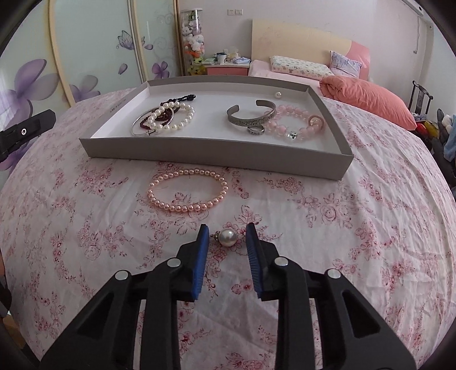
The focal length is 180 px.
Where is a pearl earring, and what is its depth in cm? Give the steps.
Position in the image: (226, 236)
Edge pixels: (219, 231), (235, 243)
Apparent size = √((235 − 219)² + (243 − 231)²) = 20 px
True size ≈ 1.4 cm
Depth = focal length × true size / apparent size = 180 × 1.4 / 20 = 12.6 cm
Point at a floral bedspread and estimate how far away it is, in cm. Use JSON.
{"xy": [342, 227], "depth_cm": 12.6}
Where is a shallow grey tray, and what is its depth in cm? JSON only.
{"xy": [199, 149], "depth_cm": 15.6}
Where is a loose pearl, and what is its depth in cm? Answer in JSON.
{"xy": [278, 95], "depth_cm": 27.2}
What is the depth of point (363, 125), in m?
0.242
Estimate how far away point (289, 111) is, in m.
0.232
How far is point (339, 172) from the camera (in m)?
0.148
